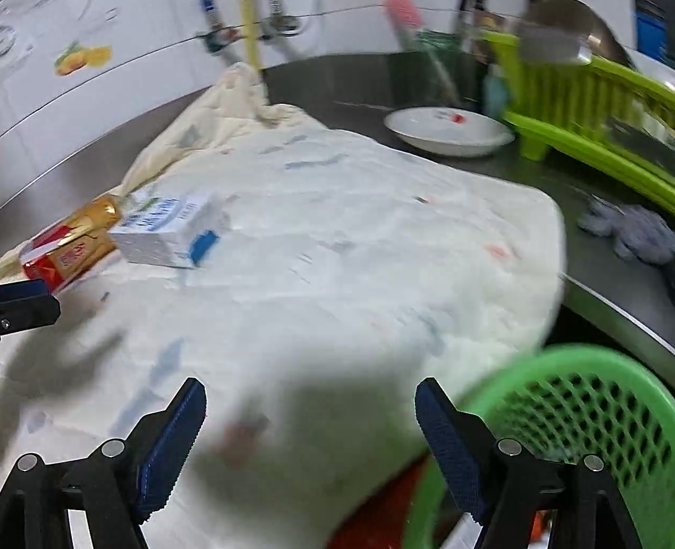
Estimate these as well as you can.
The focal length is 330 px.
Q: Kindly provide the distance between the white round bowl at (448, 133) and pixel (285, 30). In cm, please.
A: 36.5cm.
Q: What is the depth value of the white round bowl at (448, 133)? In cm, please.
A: 46.1cm.
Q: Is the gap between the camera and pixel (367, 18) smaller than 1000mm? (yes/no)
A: Yes.
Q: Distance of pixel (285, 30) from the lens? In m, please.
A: 0.496m.
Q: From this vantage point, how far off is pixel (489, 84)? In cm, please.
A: 44.9cm.
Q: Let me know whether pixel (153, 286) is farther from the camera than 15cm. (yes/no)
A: Yes.
